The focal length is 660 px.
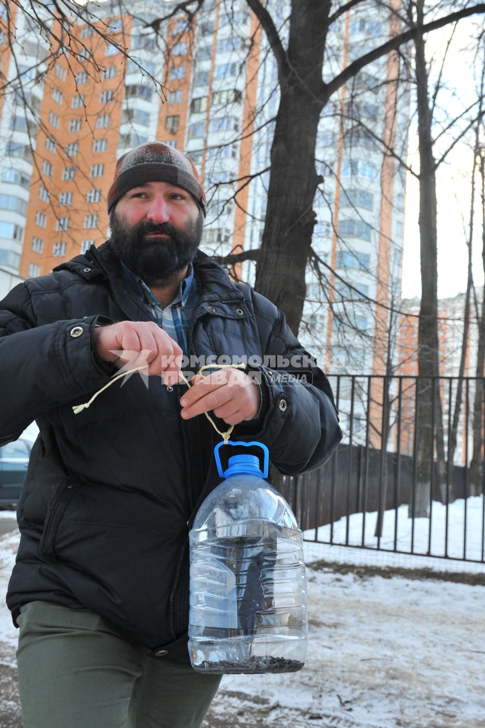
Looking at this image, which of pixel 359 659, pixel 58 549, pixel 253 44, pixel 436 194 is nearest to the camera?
pixel 58 549

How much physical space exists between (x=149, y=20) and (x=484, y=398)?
632cm

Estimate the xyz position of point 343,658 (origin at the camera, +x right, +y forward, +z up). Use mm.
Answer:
(716, 4672, -2084)

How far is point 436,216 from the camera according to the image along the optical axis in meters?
13.5

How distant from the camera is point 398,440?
29.2 ft

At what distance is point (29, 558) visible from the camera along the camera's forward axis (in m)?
1.73

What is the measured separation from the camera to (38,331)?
1642mm

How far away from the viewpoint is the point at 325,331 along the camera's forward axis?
32.7ft

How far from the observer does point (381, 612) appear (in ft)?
19.4

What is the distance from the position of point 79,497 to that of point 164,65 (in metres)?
6.58

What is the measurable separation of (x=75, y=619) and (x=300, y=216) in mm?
4564

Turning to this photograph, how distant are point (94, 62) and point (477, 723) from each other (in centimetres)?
434

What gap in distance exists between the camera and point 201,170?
26.0ft

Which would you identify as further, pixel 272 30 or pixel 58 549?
pixel 272 30

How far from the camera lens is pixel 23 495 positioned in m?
1.86

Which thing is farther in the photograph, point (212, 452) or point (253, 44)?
point (253, 44)

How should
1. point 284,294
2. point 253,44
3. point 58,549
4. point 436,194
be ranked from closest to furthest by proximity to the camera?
point 58,549 < point 284,294 < point 253,44 < point 436,194

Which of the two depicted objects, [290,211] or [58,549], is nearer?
[58,549]

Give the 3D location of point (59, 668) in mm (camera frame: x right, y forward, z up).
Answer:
(-437, 1563, -729)

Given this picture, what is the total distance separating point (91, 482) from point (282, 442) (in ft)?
1.73

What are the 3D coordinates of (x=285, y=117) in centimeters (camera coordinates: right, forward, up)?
(39, 599, 222)

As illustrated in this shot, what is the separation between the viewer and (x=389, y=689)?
4.15 metres

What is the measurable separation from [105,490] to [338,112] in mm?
7518
